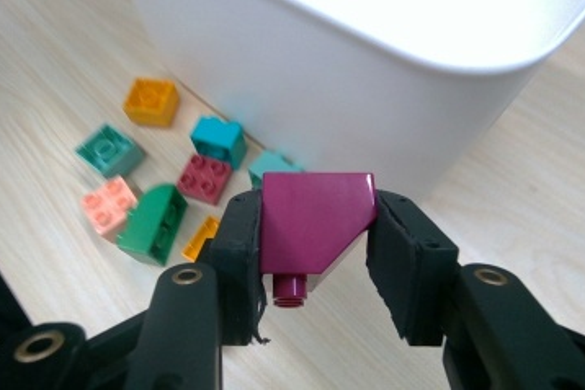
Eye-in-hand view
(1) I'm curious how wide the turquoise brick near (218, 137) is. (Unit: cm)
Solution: 3.9 cm
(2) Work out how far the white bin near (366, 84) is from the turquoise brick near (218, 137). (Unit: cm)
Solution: 13.3 cm
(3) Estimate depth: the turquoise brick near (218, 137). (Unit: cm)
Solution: 24.2 cm
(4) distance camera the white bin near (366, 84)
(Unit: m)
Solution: 0.132 m
